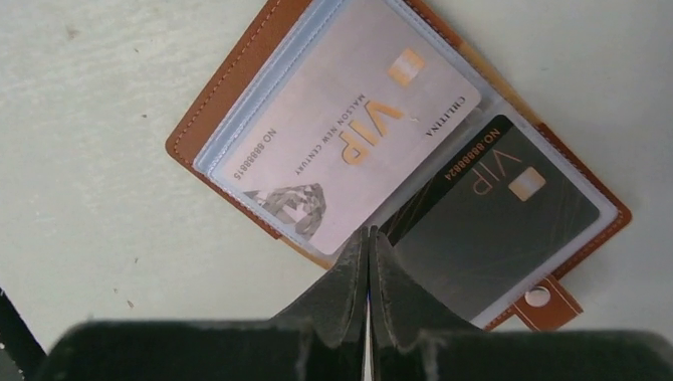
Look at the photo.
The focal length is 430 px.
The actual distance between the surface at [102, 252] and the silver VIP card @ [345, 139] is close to 123 millimetres.
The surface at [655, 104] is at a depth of 150 millimetres.
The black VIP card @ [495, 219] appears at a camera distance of 157 millimetres.
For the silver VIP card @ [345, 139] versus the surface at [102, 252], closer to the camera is the silver VIP card @ [345, 139].
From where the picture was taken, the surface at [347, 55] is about 145 millimetres away.
